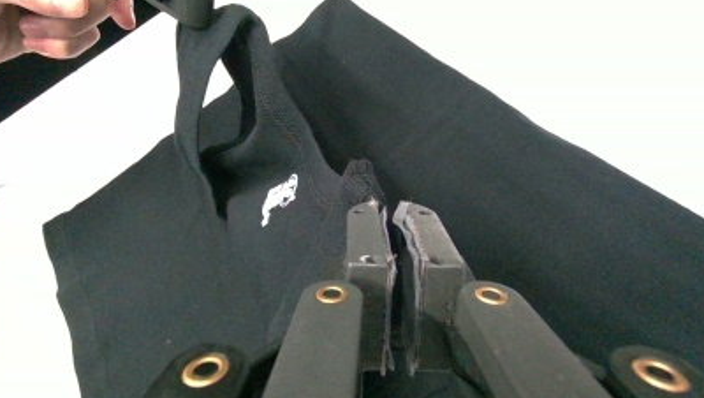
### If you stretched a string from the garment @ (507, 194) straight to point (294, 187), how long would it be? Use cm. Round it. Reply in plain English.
About 12 centimetres, straight-line.

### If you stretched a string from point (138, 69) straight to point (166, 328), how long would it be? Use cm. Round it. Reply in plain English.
About 30 centimetres, straight-line.

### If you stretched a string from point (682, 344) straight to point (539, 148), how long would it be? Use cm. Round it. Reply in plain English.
About 11 centimetres, straight-line.

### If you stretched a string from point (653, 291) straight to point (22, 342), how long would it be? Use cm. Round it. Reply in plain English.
About 38 centimetres, straight-line.

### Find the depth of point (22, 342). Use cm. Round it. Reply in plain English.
Depth: 27 centimetres.

